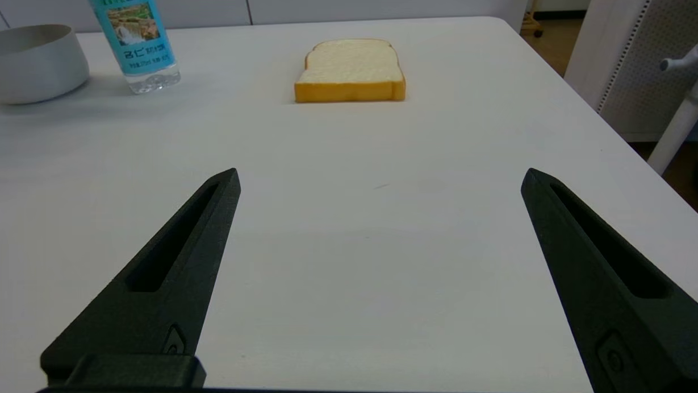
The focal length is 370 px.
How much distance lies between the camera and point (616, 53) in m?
1.15

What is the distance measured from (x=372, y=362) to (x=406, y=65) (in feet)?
1.20

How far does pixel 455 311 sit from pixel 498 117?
0.23 m

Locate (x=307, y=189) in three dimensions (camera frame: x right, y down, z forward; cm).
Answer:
(-3.4, -0.6, 30.0)

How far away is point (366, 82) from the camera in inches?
14.96

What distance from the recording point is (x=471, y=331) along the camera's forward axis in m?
0.22

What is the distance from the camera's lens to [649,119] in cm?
130.6

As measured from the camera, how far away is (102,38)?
54.6 cm

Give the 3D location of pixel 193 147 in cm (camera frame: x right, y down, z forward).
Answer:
(-14.5, -4.6, 34.1)

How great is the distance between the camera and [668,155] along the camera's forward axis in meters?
1.16

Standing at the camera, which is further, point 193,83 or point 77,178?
point 193,83

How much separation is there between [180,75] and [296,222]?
0.947ft

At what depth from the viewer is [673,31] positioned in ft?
3.55

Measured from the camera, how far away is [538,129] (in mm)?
359

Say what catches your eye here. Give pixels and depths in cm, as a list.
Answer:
- matte grey round bowl [29, 63]: 36.0 cm

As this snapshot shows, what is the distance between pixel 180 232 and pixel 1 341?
216 mm

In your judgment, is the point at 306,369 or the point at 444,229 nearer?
the point at 306,369
